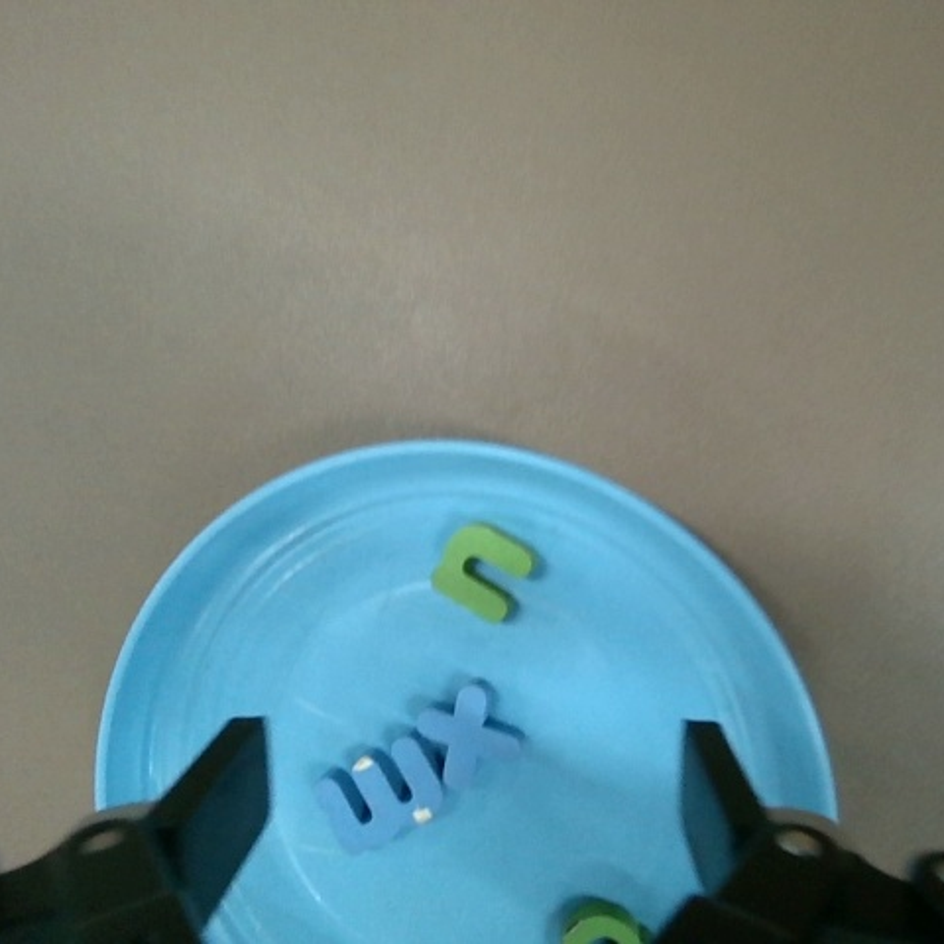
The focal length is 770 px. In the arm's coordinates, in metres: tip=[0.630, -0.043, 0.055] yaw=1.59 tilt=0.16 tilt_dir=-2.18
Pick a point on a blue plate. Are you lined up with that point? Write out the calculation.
Blue plate: at (299, 614)
Going straight down, the gripper lands at: (510, 701)
Error right in the picture ~ -0.061 m
Error up in the picture ~ 0.025 m
Picture right, in the arm's axes = (cos(yaw), sin(yaw)) = (cos(1.59), sin(1.59)) = (-0.019, 1.000)
Picture up, in the arm's axes = (-sin(yaw), cos(yaw)) = (-1.000, -0.019)
Move = error right * picture right + error up * picture up = -0.061 * (-0.019, 1.000) + 0.025 * (-1.000, -0.019) = (-0.024, -0.061) m
Goal = tip + move = (0.630, -0.043) + (-0.024, -0.061) = (0.606, -0.104) m
Length of the move = sqrt((-0.024)**2 + (-0.061)**2) = 0.066 m
Lined up (within 0.02 m)? 0.066 >= 0.02, so no
